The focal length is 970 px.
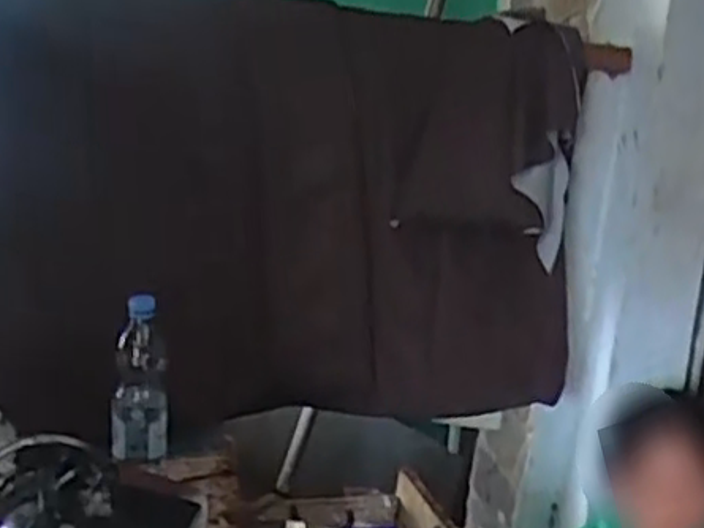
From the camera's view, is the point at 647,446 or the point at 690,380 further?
the point at 690,380

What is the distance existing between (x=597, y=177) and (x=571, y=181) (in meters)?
0.051

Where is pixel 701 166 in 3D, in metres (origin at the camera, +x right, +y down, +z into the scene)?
(0.577, -0.161, 1.569)

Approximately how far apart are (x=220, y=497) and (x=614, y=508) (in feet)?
2.084

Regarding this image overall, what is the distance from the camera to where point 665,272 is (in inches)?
61.70

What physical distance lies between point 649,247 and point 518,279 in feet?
0.776

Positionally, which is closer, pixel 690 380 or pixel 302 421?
pixel 690 380

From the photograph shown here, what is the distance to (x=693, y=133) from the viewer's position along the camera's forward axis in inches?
61.37

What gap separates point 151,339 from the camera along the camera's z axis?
3.847ft

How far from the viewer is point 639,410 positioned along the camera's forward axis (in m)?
1.424

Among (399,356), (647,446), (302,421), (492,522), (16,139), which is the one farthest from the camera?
(302,421)

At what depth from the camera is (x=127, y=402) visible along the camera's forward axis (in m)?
1.181

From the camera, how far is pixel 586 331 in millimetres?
1528

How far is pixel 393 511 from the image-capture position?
4.454 feet

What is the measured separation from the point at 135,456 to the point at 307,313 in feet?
1.467

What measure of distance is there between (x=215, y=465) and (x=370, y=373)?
0.410 metres

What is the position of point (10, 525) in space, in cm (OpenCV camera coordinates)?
(-28.4, 21.8, 82.0)

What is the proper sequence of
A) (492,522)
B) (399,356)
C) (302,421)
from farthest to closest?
(302,421) > (492,522) > (399,356)

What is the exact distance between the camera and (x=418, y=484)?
1343 mm

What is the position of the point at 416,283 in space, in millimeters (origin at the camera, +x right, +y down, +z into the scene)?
(107, 33, 1586)

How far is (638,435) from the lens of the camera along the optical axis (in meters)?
1.403

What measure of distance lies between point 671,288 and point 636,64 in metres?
0.370

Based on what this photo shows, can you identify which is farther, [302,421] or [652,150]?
[302,421]
